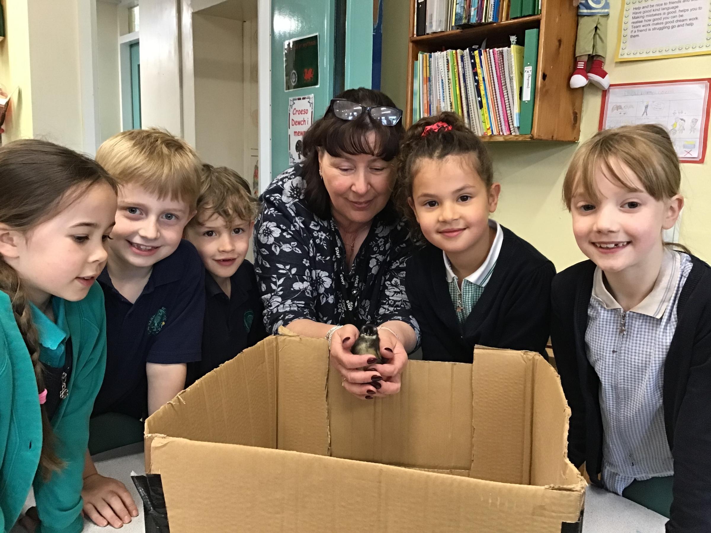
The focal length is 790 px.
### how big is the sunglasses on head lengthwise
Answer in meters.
0.14 m.

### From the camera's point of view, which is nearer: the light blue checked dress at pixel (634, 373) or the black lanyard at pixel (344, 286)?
The nearer one is the light blue checked dress.

